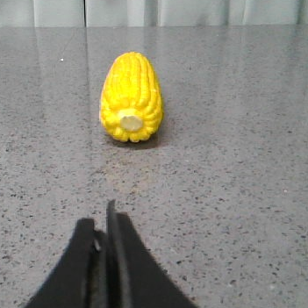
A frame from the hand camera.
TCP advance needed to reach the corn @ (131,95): 224 millimeters
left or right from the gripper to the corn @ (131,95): Right
